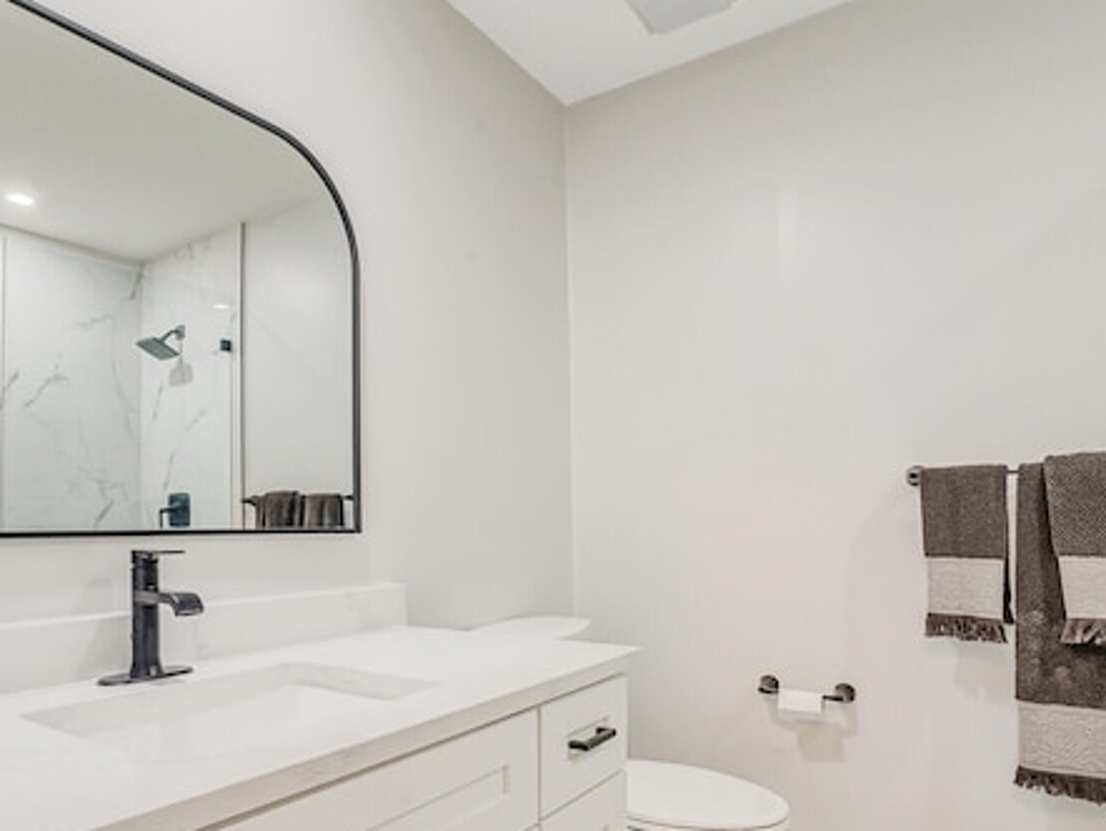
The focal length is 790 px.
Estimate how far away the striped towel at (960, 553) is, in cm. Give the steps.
Edge pixels: (960, 465), (962, 640)
Real size ≈ 38.4 cm
Size in the image = sqrt((962 - 960)^2 + (640 - 465)^2) = 175 px
Distance = focal length * real size / size in the image = 790 * 38.4 / 175 = 173.3 cm
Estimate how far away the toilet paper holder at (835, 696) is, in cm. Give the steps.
Edge pixels: (758, 683), (856, 694)
Real size ≈ 24.3 cm
Size in the image = sqrt((856 - 758)^2 + (694 - 683)^2) = 99 px
Distance = focal length * real size / size in the image = 790 * 24.3 / 99 = 193.9 cm
